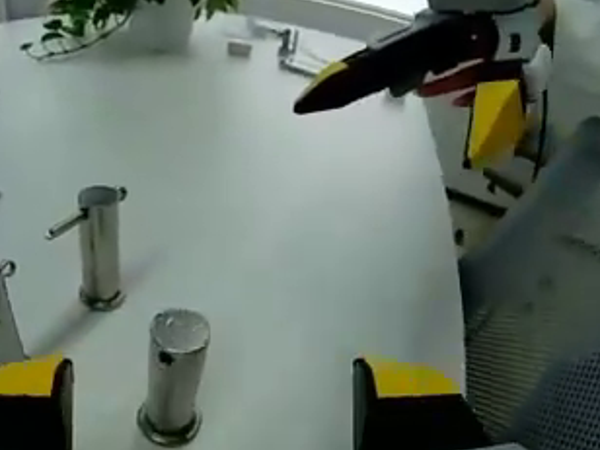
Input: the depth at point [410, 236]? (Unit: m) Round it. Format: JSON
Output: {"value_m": 0.35}
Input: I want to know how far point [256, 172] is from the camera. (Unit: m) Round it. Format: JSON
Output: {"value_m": 0.38}
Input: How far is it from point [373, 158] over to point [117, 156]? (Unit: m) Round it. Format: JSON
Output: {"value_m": 0.29}
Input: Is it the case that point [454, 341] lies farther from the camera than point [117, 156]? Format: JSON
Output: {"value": false}
